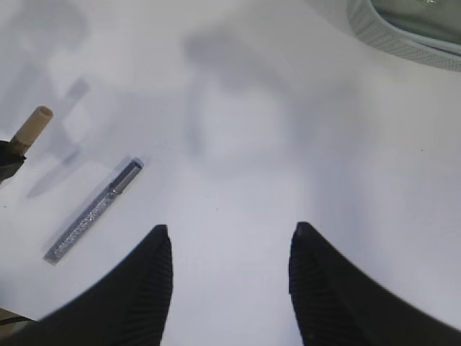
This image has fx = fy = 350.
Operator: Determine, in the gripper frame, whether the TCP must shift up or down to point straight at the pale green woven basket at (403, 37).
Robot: It's up in the gripper's frame.
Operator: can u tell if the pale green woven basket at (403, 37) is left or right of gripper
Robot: From what I can see, right.
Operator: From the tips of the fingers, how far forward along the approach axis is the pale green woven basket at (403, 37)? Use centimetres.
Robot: That'd be 14.0 cm.
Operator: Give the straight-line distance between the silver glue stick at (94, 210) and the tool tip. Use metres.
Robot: Distance is 0.249 m.
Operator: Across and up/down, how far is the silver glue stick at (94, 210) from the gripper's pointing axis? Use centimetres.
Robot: It's 12.3 cm to the left and 10.9 cm down in the gripper's frame.
